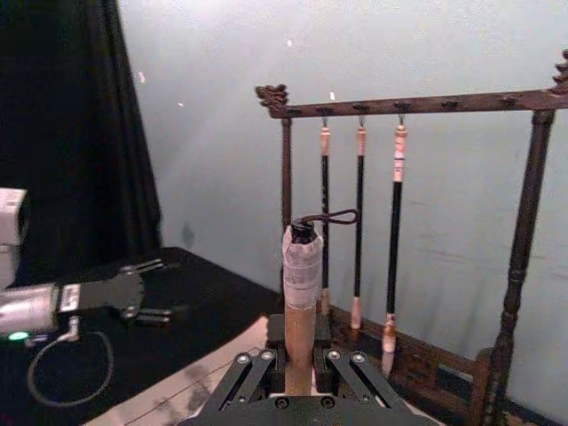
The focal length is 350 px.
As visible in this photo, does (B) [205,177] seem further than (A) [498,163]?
Yes

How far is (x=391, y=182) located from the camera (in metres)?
0.47

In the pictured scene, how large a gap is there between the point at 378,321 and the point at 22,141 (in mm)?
861

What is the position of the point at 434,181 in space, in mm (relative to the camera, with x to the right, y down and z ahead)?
(187, -39, 427)

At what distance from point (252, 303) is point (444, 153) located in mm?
424

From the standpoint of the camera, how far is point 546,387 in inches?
15.29

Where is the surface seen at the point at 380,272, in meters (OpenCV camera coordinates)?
(0.145, 0.087, 0.515)

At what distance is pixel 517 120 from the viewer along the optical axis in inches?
13.78

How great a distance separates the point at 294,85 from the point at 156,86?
1.539ft

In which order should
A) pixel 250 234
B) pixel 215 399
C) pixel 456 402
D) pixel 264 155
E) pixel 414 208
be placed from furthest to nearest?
pixel 250 234
pixel 264 155
pixel 414 208
pixel 456 402
pixel 215 399

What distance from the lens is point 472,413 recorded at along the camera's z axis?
0.32m

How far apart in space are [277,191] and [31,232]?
24.80 inches

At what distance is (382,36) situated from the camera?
16.96 inches

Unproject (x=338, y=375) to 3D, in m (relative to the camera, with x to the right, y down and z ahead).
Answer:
(0.021, 0.059, 0.126)

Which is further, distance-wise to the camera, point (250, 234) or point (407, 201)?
point (250, 234)

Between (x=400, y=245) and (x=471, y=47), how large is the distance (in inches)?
9.87

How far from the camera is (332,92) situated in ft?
1.65

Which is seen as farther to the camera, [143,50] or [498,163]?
[143,50]

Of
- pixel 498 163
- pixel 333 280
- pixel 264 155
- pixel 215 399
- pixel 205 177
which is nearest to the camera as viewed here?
pixel 215 399

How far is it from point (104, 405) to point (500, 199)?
53.1cm

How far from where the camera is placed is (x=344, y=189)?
52.6cm

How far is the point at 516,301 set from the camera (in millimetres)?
283

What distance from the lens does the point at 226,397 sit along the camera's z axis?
11.3 cm
